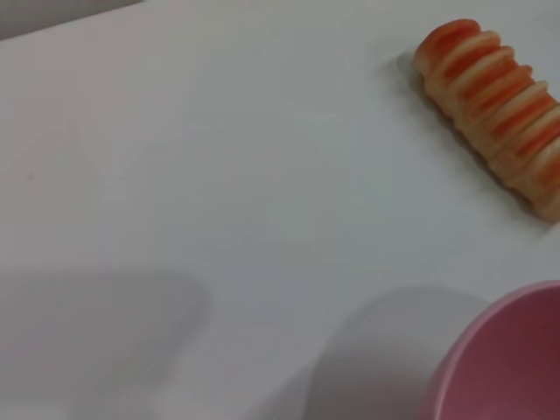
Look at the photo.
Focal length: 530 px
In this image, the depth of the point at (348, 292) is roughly 26.5 centimeters.
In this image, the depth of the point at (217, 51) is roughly 32.4 centimeters.
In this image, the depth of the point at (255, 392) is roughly 23.1 centimeters.
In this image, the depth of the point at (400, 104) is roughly 34.0 centimeters.
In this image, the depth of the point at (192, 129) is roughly 29.1 centimeters.
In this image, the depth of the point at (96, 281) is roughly 23.8 centimeters.
